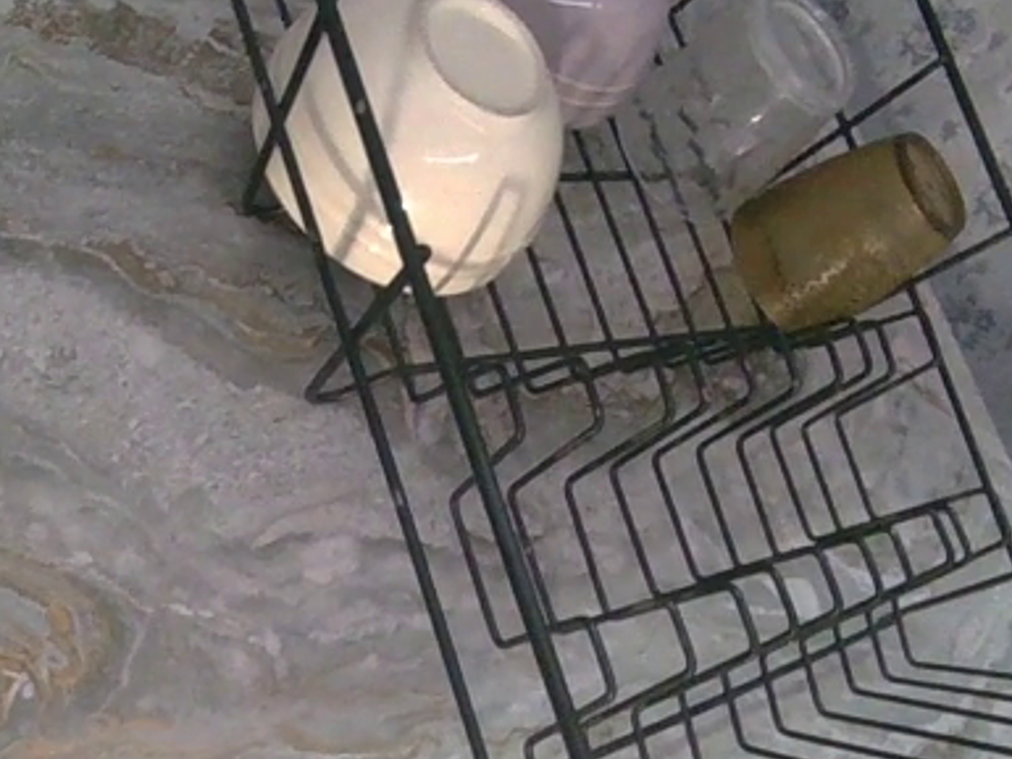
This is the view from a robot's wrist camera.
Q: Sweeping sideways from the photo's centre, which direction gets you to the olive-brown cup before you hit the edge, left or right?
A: right
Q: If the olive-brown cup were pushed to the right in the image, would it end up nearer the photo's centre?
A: no
